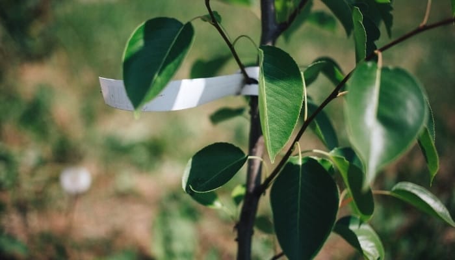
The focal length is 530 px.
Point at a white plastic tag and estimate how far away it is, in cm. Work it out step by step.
Location: (182, 91)
Opposite edges: (104, 99), (257, 85)
Size in pixels = sqrt((257 - 104)^2 + (99 - 85)^2) = 154 px
Real size: about 11.7 cm
Depth = focal length * real size / size in pixels = 530 * 11.7 / 154 = 40.3 cm
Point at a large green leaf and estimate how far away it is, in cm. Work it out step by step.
Location: (383, 114)
Opposite edges: (365, 187), (387, 67)
Size in pixels = sqrt((387 - 365)^2 + (187 - 67)^2) = 122 px
Real size: about 6.8 cm
Depth = focal length * real size / size in pixels = 530 * 6.8 / 122 = 29.5 cm
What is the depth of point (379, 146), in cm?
29.0
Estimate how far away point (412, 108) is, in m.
0.299
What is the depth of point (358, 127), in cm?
29.1
